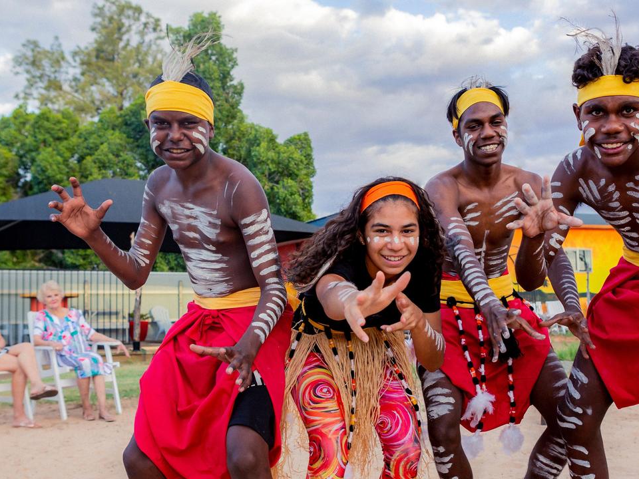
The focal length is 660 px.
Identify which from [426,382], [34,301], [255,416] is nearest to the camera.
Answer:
[255,416]

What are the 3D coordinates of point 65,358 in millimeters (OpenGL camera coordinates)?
(-2639, -1244, -7032)

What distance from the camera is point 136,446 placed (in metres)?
2.71

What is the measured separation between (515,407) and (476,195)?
1.06 meters

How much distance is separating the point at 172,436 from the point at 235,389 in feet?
1.04

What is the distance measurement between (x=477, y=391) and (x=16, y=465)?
385 cm

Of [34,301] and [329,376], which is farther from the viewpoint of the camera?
[34,301]

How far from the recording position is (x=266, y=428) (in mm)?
2588

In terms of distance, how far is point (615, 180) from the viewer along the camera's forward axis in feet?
9.42

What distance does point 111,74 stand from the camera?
27.1 metres

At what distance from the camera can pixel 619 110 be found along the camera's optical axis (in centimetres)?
275

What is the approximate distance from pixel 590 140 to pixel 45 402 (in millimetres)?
7318

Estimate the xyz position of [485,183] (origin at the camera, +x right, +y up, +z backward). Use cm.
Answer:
(85, 29, -334)

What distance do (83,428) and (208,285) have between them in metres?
4.24

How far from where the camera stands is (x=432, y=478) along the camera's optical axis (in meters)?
4.73

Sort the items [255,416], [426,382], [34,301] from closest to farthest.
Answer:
[255,416] → [426,382] → [34,301]

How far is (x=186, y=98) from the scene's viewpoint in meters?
2.94

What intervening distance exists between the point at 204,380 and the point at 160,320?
12.3m

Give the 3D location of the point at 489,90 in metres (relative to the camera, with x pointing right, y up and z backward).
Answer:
(0.87, 0.76, -3.35)

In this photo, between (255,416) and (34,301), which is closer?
(255,416)

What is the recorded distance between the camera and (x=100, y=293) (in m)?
14.6

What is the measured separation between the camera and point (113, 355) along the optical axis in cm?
1212

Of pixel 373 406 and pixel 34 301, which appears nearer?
pixel 373 406
